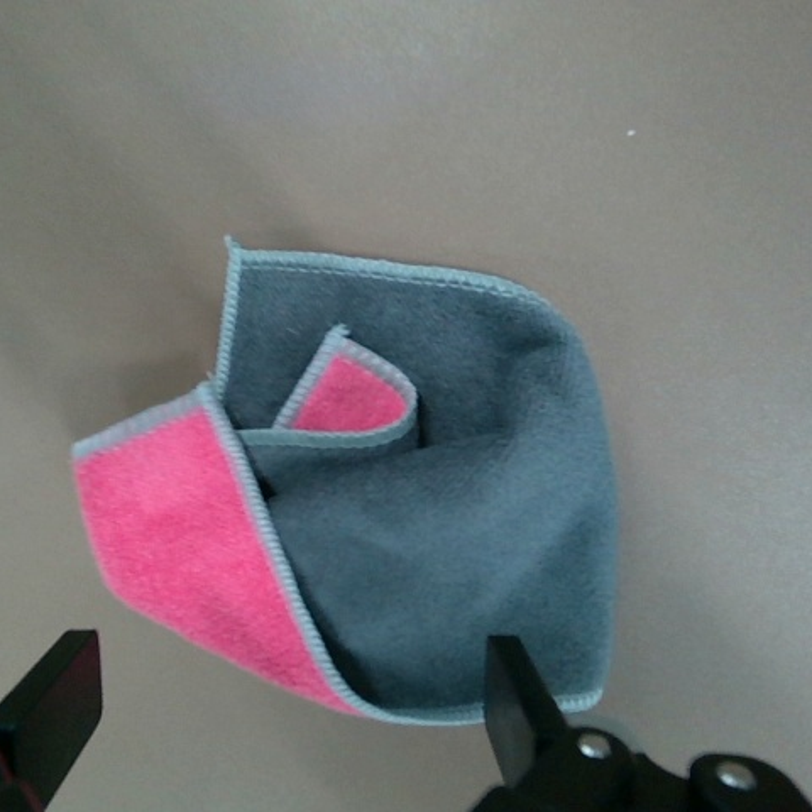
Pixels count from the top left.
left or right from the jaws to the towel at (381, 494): Right.
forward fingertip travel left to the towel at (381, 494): 49 millimetres.
